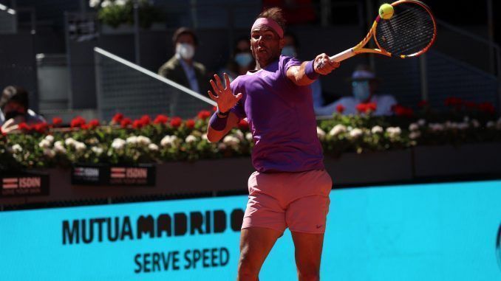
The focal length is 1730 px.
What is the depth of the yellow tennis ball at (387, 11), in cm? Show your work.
Edge pixels: (386, 3), (386, 19)
Physical span ≈ 8.4 cm
Apparent span = 19 − 3 = 16 px
Distance = focal length × physical span / apparent span = 1730 × 8.4 / 16 = 908.2 cm
